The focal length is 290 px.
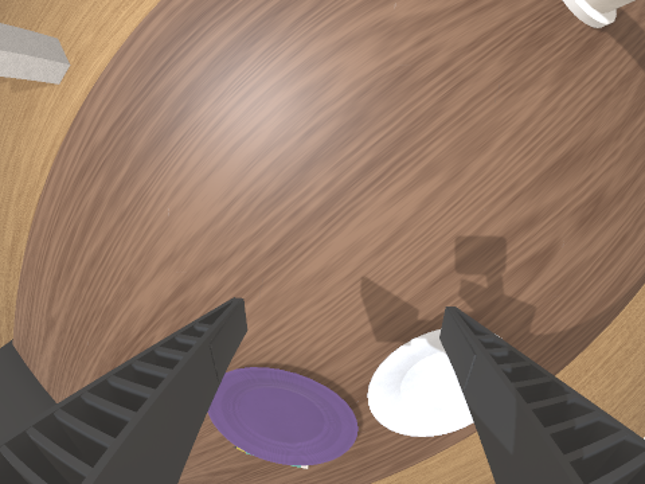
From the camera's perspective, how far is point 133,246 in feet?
0.936

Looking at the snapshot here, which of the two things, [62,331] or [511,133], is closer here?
[511,133]

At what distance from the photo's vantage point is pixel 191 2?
0.695 feet

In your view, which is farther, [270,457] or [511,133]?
[270,457]

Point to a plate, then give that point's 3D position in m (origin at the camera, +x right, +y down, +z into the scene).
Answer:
(418, 390), at (0.105, 0.169, 0.291)

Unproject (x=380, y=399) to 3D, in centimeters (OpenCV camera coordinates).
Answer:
(6.1, 17.5, 28.9)

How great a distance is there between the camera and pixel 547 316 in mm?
258

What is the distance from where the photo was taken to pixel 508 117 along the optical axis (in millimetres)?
213

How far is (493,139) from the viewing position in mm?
221

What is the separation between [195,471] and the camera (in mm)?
401

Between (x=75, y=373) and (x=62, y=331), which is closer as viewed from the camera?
(x=62, y=331)

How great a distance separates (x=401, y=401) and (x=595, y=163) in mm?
349

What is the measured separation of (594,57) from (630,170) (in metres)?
0.141

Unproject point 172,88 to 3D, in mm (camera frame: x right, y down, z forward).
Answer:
(-151, -149, 238)

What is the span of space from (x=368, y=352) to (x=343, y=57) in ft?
0.931

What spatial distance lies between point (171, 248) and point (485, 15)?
38.8 centimetres

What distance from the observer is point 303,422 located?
12.62 inches

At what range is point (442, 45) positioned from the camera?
204 mm
